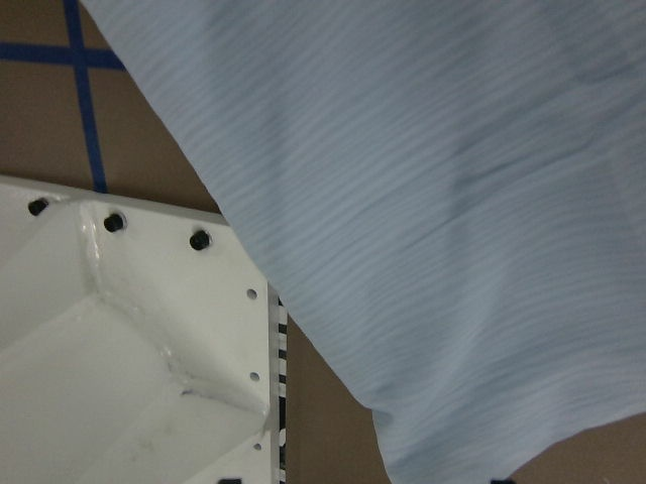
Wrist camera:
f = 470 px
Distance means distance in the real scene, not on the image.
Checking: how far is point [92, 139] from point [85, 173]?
1 inch
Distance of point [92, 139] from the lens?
12 inches
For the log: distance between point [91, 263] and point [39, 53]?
6 inches
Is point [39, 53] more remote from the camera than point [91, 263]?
No
